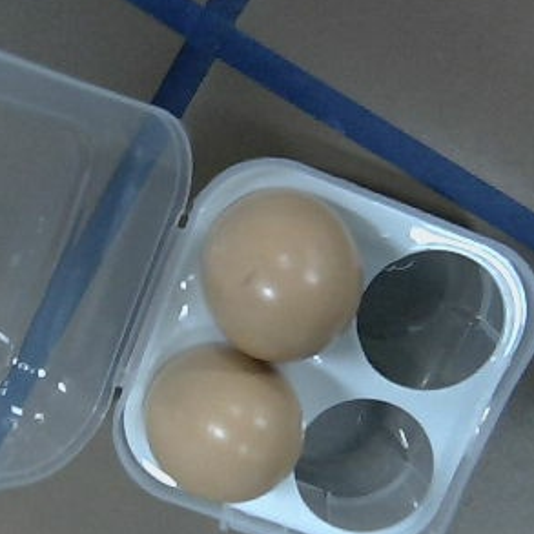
1. Can you estimate how wide the brown egg at pixel <223, 416> actually is?
Options: 19 centimeters | 4 centimeters | 9 centimeters | 41 centimeters
4 centimeters
2. Guess how far the brown egg at pixel <223, 416> is from the lens.
Options: 21 centimeters | 11 centimeters | 15 centimeters
21 centimeters
3. Distance of the brown egg at pixel <223, 416> relative to the small white egg tray at pixel <458, 416>?
Options: 10 centimeters | 5 centimeters | 7 centimeters | 15 centimeters
7 centimeters
